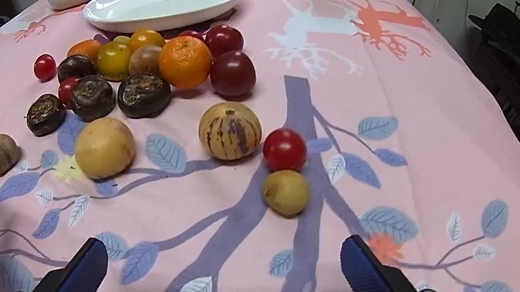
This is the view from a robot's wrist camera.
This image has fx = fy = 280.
Query: Could you tell me how far apart the striped melon-like fruit at pixel 226,130 and the red tomato at pixel 284,150 really are?
(1) 0.039 m
(2) 0.018 m
(3) 0.026 m
(4) 0.058 m
Result: (1)
Query: Please tell me the depth of the empty white oval plate as seen from the camera.
(1) 0.419 m
(2) 0.913 m
(3) 0.192 m
(4) 0.088 m
Result: (1)
Query: Determine the distance from the empty white oval plate at pixel 165,0 to the small tan fruit at pixel 284,191.
(1) 0.881 m
(2) 0.414 m
Result: (2)
Query: please estimate depth for the small tan fruit at pixel 284,191
(1) 0.158 m
(2) 0.251 m
(3) 0.099 m
(4) 0.062 m
Result: (1)
Query: What's the actual width across the striped melon-like fruit at pixel 226,130?
(1) 0.062 m
(2) 0.041 m
Result: (2)
